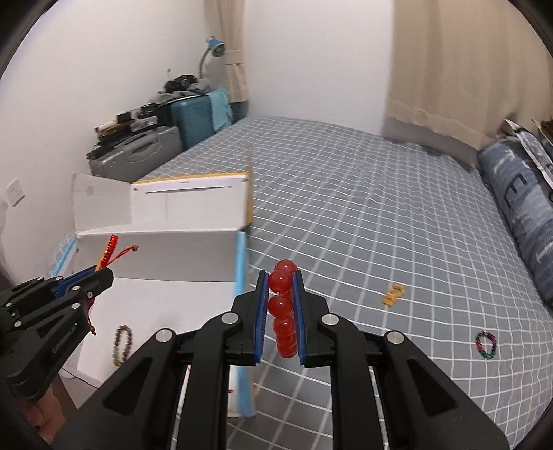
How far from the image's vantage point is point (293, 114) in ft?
3.740

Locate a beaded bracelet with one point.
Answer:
[123,343]

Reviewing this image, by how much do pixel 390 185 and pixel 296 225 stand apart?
1.401 feet

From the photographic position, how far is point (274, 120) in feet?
3.654

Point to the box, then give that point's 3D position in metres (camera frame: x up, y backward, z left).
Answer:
(180, 242), at (-0.026, -0.291, 0.152)

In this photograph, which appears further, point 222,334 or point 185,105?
point 185,105

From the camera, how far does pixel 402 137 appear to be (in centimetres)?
94.0

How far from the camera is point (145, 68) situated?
0.720 meters

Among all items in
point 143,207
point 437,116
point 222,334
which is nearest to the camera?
point 222,334

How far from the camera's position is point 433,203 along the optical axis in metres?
0.614

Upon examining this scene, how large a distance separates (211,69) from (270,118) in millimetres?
572

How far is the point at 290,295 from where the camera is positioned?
0.112m

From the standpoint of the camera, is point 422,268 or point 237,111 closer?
point 422,268

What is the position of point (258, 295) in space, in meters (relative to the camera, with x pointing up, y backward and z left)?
(-0.031, -0.090, 0.010)

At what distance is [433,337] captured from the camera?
25.8 cm

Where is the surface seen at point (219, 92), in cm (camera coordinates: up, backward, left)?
(75.9, -101.7, 35.9)

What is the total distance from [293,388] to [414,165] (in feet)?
3.088

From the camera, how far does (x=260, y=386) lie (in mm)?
227

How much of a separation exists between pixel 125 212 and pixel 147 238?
274mm
